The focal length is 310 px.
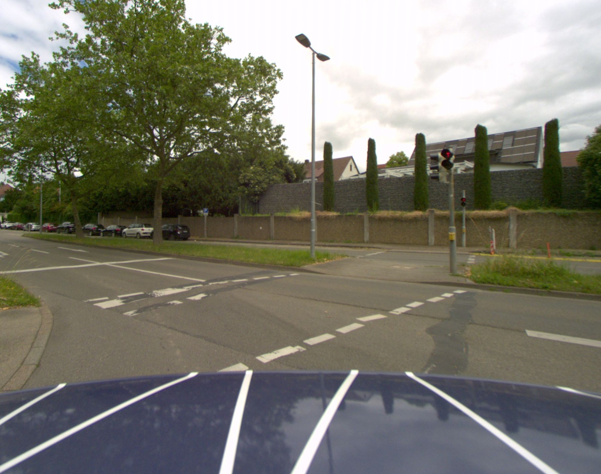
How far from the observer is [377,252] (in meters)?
19.0

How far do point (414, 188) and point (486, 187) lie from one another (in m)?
4.52

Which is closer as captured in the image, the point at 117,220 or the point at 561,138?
the point at 561,138

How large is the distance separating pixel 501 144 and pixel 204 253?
44.8 m

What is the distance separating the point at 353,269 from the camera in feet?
35.7

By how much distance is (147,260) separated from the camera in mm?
12846

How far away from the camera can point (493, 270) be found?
884 centimetres

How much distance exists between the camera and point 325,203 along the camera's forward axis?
26562 millimetres

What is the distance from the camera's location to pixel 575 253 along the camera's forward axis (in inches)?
715

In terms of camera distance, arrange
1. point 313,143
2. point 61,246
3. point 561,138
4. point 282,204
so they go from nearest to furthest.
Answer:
point 313,143
point 61,246
point 561,138
point 282,204

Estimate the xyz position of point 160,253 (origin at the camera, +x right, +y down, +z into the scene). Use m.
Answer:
(-6.86, 0.82, 14.30)

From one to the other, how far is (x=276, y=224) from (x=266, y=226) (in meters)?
1.03

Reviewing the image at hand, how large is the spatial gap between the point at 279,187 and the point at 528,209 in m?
18.1

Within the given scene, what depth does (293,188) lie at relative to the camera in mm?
29266

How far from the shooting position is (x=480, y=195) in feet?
73.6

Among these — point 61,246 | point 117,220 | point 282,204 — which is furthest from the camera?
point 117,220

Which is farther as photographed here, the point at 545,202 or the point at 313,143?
the point at 545,202

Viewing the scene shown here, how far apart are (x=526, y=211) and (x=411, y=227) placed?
19.4 ft

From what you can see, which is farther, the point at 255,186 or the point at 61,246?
the point at 255,186

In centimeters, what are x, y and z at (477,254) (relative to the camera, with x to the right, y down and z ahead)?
(949, 89, 1930)

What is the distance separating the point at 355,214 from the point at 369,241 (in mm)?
2170

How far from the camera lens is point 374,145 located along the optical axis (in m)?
24.6

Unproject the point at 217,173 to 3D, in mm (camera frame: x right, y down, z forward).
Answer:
(-8867, -6645, 31504)
